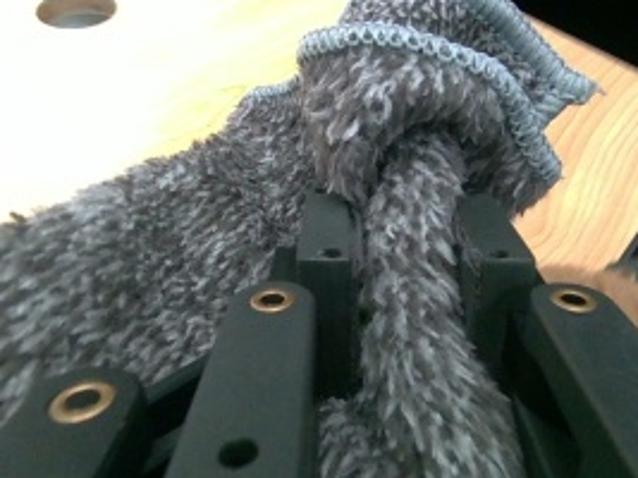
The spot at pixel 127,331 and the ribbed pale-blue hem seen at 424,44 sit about 7.9 centimeters from each other.
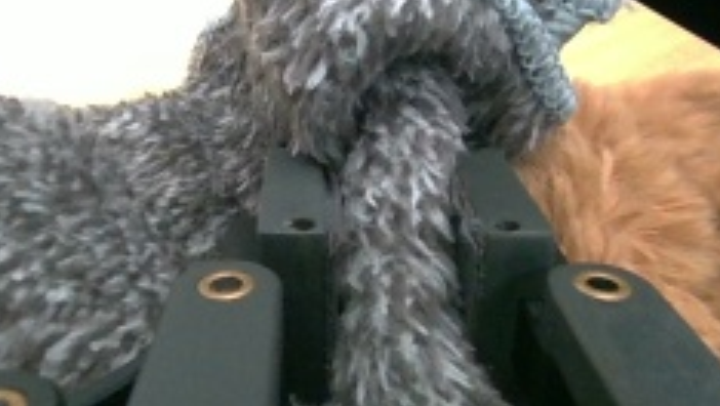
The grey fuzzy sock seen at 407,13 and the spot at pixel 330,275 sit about 4.0 centimeters from each other.
